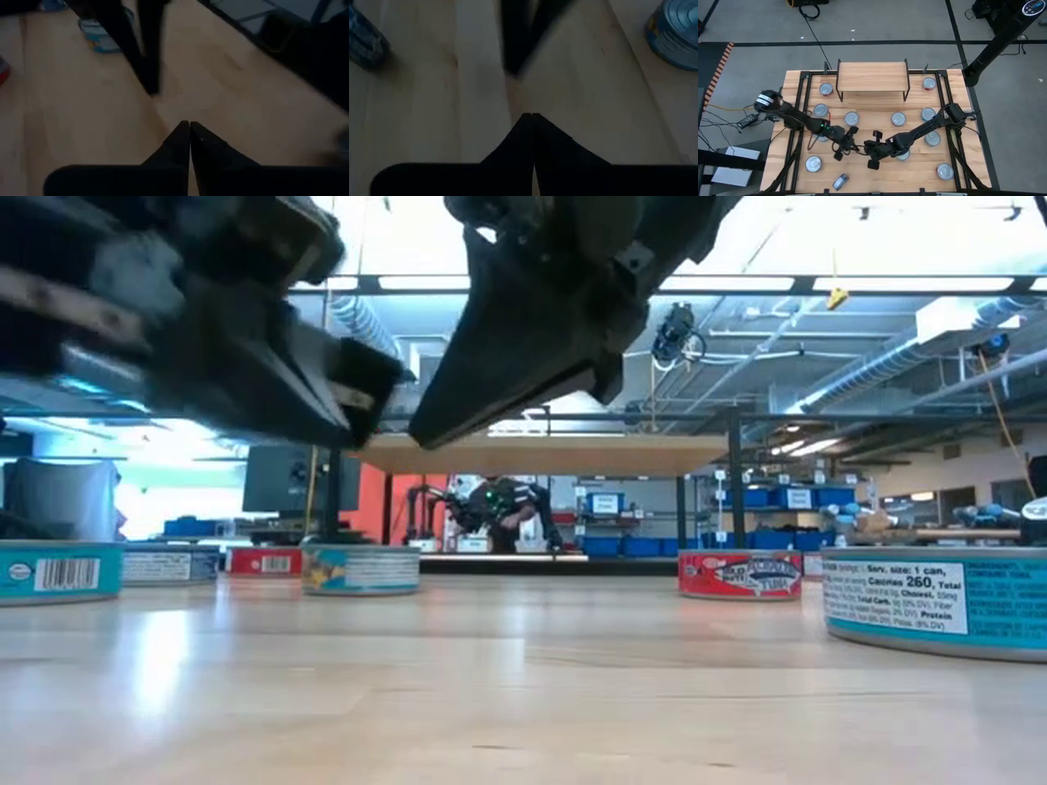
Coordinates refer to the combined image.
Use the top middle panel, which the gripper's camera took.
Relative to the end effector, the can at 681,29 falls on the right.
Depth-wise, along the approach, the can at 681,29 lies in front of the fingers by 9.7cm.
